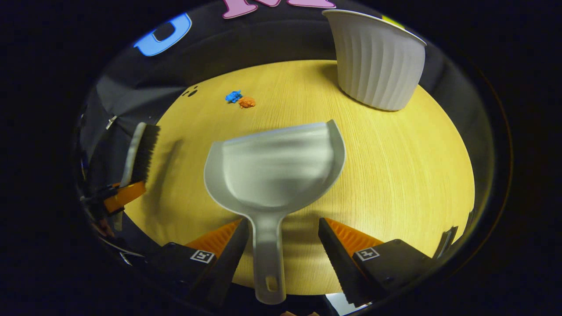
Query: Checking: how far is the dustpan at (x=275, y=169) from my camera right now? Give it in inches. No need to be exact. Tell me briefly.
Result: The dustpan at (x=275, y=169) appears at a camera distance of 8 inches.
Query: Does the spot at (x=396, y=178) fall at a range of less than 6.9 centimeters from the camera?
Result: No.
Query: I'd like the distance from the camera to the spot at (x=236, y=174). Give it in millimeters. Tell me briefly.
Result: The range from the camera to the spot at (x=236, y=174) is 203 millimeters.
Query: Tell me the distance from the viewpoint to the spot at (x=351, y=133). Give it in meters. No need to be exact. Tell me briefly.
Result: The camera is separated from the spot at (x=351, y=133) by 0.20 meters.
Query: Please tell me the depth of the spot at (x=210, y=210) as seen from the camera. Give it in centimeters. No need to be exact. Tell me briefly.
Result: The z-distance from the camera to the spot at (x=210, y=210) is 18 centimeters.
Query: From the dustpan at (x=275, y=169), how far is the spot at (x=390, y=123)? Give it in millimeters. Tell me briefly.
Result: The dustpan at (x=275, y=169) and the spot at (x=390, y=123) are 235 millimeters apart.
